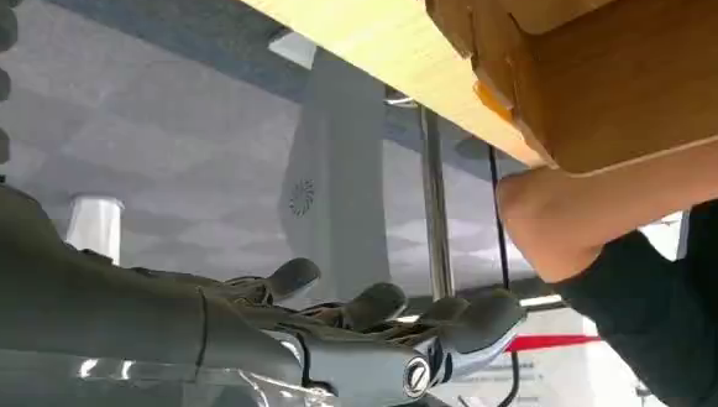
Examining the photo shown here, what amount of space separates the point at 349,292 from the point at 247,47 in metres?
0.829

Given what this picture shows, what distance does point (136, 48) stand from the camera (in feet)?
5.184

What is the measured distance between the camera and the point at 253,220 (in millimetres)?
3321

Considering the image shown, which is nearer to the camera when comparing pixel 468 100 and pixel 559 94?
pixel 559 94

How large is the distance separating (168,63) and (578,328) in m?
4.649

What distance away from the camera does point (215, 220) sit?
129.46 inches

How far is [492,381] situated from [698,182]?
5.198 meters

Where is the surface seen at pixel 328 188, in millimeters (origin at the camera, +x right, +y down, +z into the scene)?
(-74, -36, 1279)

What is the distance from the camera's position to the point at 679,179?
0.461 m

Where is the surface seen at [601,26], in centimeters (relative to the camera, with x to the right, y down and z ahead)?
(8.9, -6.5, 19.3)

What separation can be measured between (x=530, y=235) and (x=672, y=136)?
357 millimetres

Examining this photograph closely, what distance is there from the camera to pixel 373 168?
140.4cm

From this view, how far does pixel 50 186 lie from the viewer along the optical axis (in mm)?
2631

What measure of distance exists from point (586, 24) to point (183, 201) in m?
2.929

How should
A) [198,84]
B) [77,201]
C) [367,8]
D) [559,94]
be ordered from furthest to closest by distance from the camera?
[77,201] → [198,84] → [367,8] → [559,94]

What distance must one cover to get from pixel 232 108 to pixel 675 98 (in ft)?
6.253

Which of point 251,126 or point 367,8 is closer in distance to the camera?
point 367,8

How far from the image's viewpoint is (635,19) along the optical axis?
18.5 centimetres

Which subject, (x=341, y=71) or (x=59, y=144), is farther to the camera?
(x=59, y=144)

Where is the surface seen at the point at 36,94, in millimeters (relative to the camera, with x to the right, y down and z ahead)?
(-1099, -371, 1806)

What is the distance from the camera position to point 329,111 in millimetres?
1334

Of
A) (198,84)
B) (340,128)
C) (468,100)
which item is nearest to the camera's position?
(468,100)

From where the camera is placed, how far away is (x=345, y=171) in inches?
52.46
